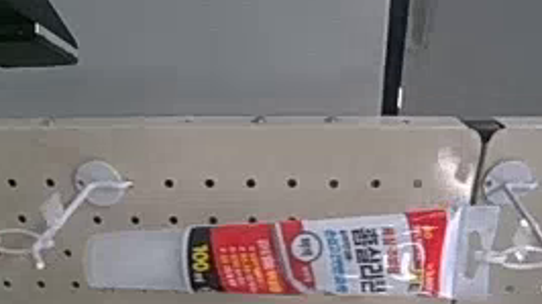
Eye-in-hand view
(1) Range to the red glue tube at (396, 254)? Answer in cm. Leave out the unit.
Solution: 21.9
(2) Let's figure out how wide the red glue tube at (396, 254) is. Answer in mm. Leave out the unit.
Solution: 38
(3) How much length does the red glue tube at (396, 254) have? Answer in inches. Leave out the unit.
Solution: 7.9
